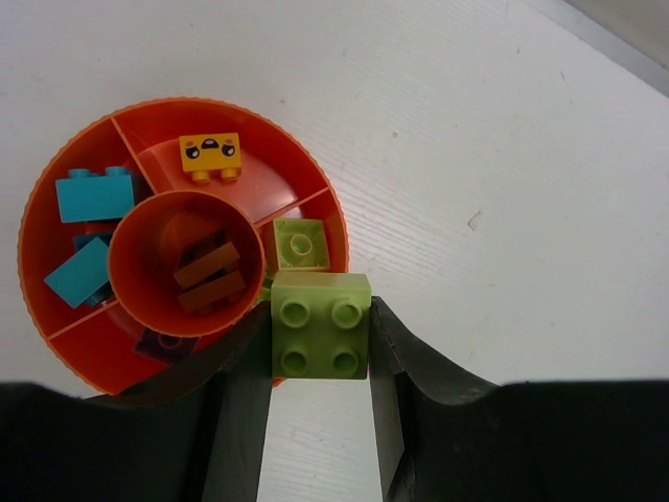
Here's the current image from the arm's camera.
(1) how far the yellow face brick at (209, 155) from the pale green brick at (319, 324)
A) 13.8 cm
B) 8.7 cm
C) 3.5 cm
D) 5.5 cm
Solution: A
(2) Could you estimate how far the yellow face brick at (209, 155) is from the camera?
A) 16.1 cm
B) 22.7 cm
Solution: B
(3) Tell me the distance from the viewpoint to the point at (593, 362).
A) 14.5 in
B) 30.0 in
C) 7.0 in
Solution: A
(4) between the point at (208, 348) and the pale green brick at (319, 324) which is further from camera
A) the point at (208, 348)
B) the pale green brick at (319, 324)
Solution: B
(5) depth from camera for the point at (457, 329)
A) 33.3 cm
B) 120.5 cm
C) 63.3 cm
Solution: A
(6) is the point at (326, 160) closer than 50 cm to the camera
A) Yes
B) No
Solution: A
